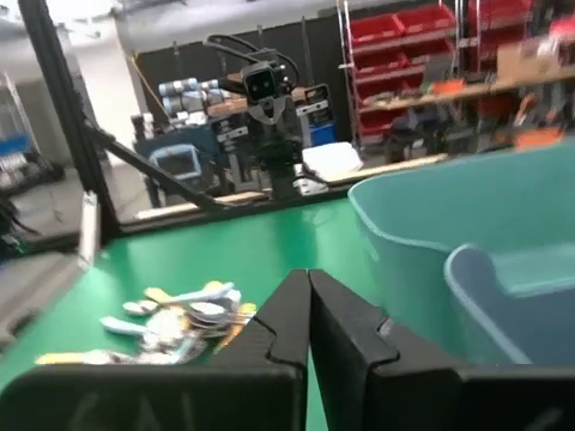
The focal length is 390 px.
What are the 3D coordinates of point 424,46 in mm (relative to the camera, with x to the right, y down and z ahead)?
(1453, -1803, 4198)

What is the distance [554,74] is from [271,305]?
3509 millimetres

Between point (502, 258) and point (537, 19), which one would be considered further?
point (537, 19)

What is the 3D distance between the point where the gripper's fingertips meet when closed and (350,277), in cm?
37.0

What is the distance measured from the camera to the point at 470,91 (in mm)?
2811

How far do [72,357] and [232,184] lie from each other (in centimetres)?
261.0

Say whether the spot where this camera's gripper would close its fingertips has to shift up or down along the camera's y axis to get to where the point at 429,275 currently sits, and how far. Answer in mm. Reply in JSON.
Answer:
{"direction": "down", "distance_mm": 22}

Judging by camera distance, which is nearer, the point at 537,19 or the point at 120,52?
the point at 537,19

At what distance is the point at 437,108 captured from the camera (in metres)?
3.187

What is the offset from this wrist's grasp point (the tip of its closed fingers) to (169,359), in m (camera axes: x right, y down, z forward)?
(-0.115, 0.114, 0.242)

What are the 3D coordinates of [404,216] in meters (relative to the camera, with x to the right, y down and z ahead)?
(0.128, 0.001, 0.433)

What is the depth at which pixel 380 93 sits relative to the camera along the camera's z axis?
4217mm

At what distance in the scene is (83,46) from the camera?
4598 millimetres

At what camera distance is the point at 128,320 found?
0.458 m

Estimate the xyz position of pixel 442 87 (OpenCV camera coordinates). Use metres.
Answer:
(1.151, -0.949, 2.943)

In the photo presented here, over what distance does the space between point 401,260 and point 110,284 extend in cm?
45.5

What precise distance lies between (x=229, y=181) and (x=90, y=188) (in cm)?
225.4

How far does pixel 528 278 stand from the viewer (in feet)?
1.311

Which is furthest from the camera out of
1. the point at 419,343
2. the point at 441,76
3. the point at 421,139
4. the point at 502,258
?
the point at 441,76

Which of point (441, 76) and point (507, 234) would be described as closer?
point (507, 234)

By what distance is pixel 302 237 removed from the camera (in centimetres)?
61.2

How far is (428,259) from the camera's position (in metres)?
0.263

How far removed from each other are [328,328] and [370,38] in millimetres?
4569

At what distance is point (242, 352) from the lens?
0.060 m

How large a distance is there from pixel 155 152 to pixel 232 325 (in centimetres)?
245.9

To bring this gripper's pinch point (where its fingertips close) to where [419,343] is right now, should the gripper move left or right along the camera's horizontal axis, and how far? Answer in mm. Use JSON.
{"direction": "right", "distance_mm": 17}

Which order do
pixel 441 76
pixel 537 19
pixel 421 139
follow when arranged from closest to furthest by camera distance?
pixel 421 139
pixel 441 76
pixel 537 19
